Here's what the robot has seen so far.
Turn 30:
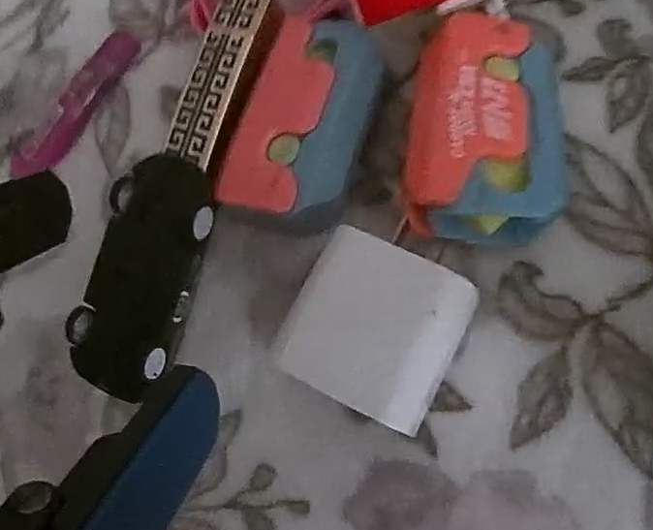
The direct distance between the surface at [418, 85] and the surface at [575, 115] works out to 5.2 centimeters.
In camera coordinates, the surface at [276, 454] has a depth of 16.9 centimeters.
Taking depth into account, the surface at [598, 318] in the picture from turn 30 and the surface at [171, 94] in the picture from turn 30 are 17.4 centimeters apart.
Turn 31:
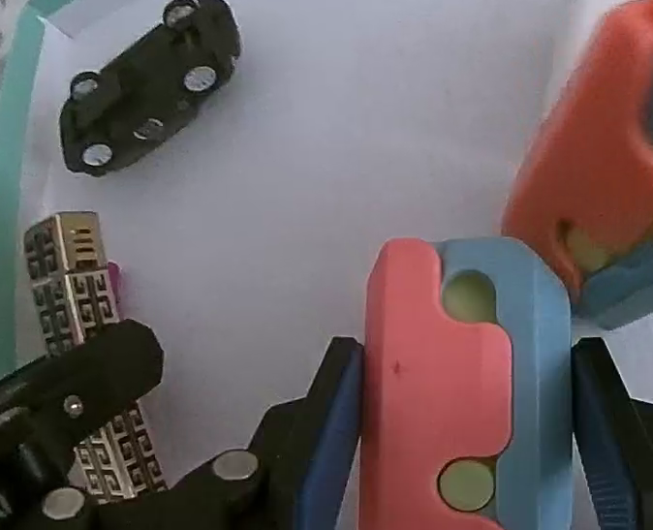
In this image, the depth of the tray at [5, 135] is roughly 20.8 centimeters.
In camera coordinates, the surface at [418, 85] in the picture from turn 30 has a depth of 16.3 centimeters.
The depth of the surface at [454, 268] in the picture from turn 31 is 11.4 centimeters.
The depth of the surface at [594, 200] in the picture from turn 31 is 9.6 centimeters.
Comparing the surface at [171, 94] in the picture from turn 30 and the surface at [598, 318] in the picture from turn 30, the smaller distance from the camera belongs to the surface at [598, 318] in the picture from turn 30.
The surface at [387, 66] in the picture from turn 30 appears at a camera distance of 19.6 centimeters.
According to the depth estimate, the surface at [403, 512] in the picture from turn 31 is 10.4 centimeters from the camera.
